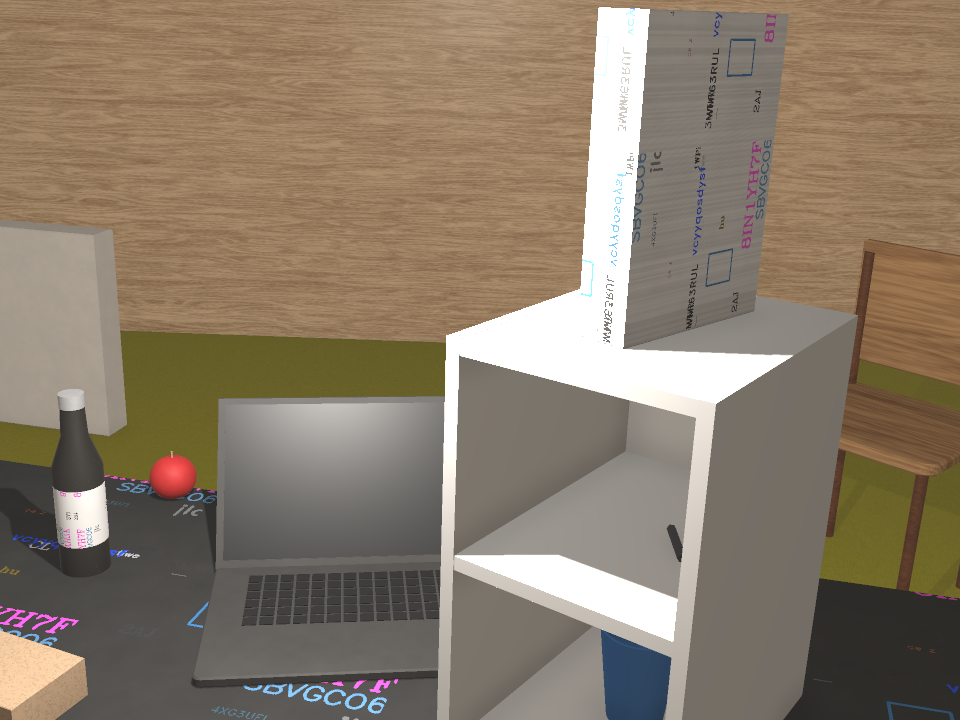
Checking: how far is the spot at pixel 267,51 from my camera right now (meters)? No need to be exact. Digits only.
4.3

Is the laptop near 325,541 further away from the camera than the spot at pixel 779,484? Reply YES or NO.
YES

the depth at the bottle near 79,493 (meters)? No need to be exact. Digits only.
1.3

The box near 677,169: more than 0.6 m from the lens or not? Reply YES or NO.
YES

camera to the spot at pixel 353,189 longer than camera to the spot at pixel 581,710? Reply YES or NO.
YES

what is distance of the spot at pixel 389,270 to the camera
I need it in meters. No need to be exact. Digits only.
4.6

